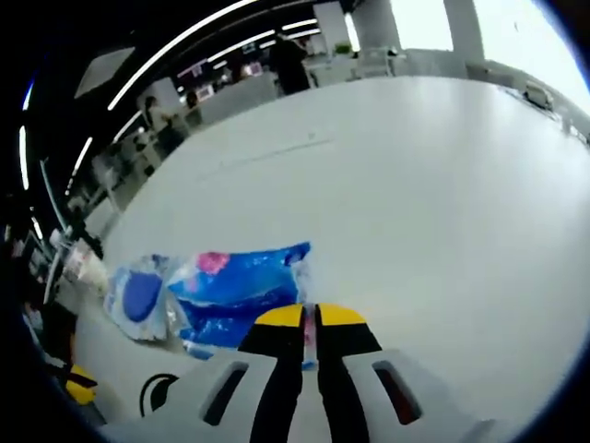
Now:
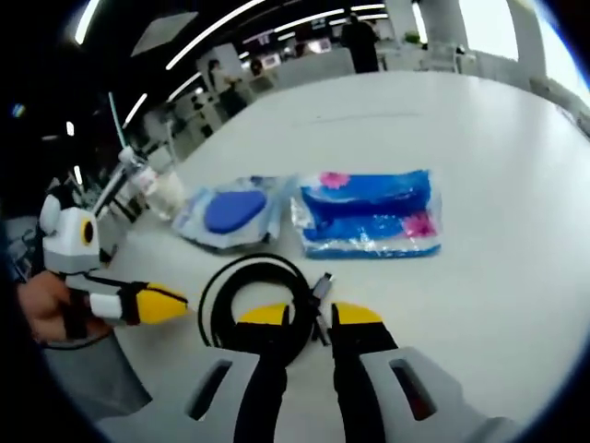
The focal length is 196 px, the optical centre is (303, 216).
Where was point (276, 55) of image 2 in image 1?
[209, 86]
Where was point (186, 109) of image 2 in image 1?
[131, 149]
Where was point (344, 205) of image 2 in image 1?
[207, 308]
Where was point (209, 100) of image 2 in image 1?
[151, 138]
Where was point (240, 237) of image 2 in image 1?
[145, 331]
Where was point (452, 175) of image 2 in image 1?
[358, 232]
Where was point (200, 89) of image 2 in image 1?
[142, 129]
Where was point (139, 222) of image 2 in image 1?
[87, 293]
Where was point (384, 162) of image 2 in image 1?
[271, 227]
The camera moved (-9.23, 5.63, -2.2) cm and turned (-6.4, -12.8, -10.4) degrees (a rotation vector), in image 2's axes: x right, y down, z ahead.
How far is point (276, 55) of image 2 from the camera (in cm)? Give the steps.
Match in image 1: (209, 86)
Lens distortion: too large to triangulate
Estimated depth ≈ 254.3 cm
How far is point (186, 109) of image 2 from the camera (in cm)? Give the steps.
Match in image 1: (131, 149)
Lens distortion: too large to triangulate
Estimated depth ≈ 335.9 cm
